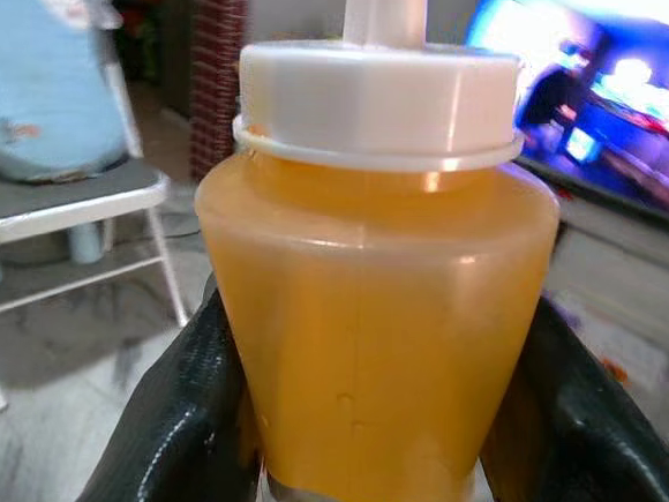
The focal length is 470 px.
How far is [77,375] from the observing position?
1007 mm

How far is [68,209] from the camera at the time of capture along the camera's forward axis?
831 millimetres

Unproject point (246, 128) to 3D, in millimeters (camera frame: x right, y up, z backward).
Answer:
(-12, 17, -63)

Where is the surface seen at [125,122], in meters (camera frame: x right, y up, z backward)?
(-0.454, 0.277, -0.998)

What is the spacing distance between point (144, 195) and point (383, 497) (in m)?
0.95

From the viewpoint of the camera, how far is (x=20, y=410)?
0.92 metres

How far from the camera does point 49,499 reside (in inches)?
32.03

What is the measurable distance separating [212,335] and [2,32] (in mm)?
1059

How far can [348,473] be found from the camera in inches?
2.65

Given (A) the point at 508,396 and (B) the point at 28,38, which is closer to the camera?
(A) the point at 508,396

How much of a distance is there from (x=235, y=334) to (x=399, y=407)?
0.02 m

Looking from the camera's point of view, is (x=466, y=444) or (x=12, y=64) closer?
(x=466, y=444)

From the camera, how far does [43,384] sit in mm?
972

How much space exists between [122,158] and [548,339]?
3.510ft

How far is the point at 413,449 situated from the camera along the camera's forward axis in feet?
0.21

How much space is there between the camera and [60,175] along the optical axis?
0.87 metres
